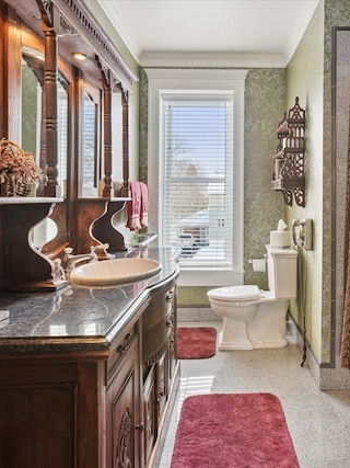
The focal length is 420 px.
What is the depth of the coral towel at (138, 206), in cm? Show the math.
Edges: (138, 181), (137, 230)
Physical span ≈ 38.3 cm
Span in pixels = √((138 - 137)² + (230 - 181)²) = 49 px
Depth = focal length × physical span / span in pixels = 420 × 38.3 / 49 = 328.3 cm
